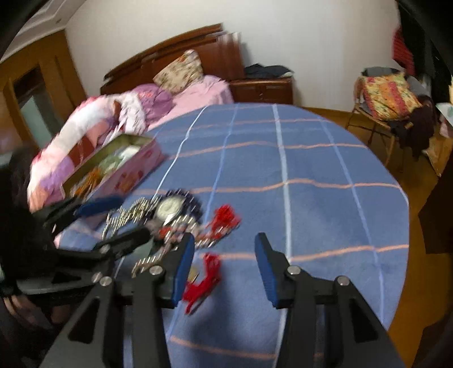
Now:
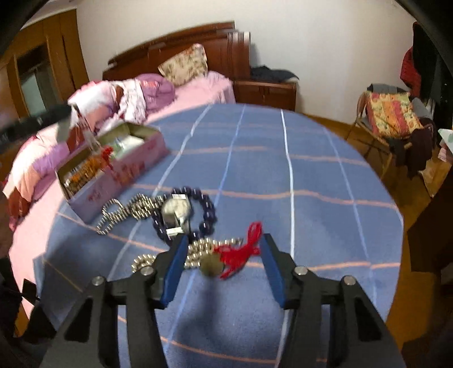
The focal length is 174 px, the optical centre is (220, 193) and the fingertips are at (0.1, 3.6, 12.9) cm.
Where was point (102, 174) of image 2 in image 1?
[104, 185]
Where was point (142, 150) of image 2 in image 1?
[139, 158]
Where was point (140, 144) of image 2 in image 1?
[137, 153]
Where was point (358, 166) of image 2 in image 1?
[354, 149]
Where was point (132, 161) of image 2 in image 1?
[131, 169]
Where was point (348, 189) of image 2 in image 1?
[346, 173]
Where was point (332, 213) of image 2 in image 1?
[329, 199]
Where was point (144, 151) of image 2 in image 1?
[142, 159]
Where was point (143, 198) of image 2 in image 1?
[143, 202]
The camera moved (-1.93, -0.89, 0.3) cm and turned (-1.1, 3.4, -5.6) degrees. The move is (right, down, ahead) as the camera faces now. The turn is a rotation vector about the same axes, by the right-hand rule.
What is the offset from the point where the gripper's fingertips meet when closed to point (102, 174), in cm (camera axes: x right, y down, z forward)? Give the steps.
In image 1: (104, 185)
Lens distortion: too large to triangulate
Estimated depth: about 20.8 cm
Right of the camera: about -17.0 cm
Down from the camera: about -2.7 cm
From the fingertips = (right, down, depth) - fingertips = (-17.0, -2.7, 20.8) - (0.1, 3.6, 12.9) = (-17.1, -6.3, 7.9) cm
Between the fingers? no
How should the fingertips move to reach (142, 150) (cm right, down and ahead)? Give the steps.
In image 1: (139, 158)
Lens distortion: small
Without the rotation = (139, 158) rotated by (1.1, -3.4, 5.6) degrees = (130, 145)
Shift in x = 130 - 142 = -12 px
Pixels from centre = 130 - 220 = -90 px
Depth = (focal length * move right - pixels from centre * move ahead) / shift = (174 * (-1.93) - (-90) * 0.3) / (-12) = (-335.82 - (-27)) / (-12) = -308.82 / (-12) = 25.7 cm
Right of the camera: about -12.8 cm
Down from the camera: about -7.0 cm
From the fingertips = (right, down, depth) - fingertips = (-12.8, -7.0, 25.7) - (0.1, 3.6, 12.9) = (-12.9, -10.6, 12.8) cm
Between the fingers? no
